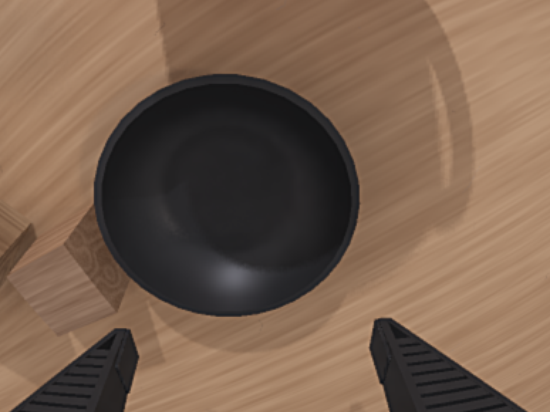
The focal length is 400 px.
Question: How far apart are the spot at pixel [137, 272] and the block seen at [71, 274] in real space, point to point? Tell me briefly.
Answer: roughly 2.6 centimeters

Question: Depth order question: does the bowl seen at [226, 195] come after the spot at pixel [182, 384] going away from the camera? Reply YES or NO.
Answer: NO.

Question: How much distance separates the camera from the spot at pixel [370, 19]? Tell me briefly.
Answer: 13.6 centimeters from the camera.

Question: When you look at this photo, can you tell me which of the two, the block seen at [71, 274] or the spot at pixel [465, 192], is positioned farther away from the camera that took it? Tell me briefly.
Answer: The more distant is the spot at pixel [465, 192].

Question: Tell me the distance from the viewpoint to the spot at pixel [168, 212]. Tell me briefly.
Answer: It's about 15.9 centimeters away.

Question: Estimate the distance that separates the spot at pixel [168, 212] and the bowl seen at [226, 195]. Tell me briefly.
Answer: Around 2.5 centimeters.

